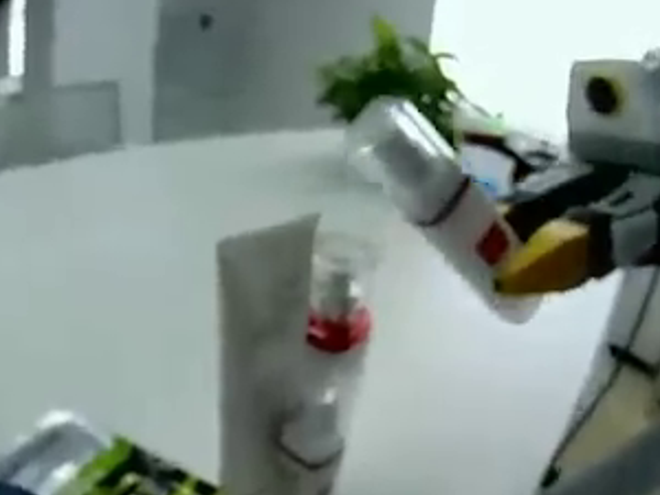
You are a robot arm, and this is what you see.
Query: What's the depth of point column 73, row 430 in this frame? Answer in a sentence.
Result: Point column 73, row 430 appears at a camera distance of 28.2 cm.
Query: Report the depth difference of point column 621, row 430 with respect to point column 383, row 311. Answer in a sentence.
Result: Along the optical axis, point column 621, row 430 lies beyond point column 383, row 311 by 88.8 cm.
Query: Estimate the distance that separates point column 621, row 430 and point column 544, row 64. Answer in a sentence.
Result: The distance of point column 621, row 430 from point column 544, row 64 is about 158.9 cm.
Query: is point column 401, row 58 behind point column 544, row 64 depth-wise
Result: no
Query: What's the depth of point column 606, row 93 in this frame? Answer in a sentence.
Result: Measured from the camera, point column 606, row 93 is 22.0 cm away.
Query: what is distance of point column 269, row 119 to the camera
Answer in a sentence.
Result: The distance from the camera to point column 269, row 119 comes out to 288.1 cm.
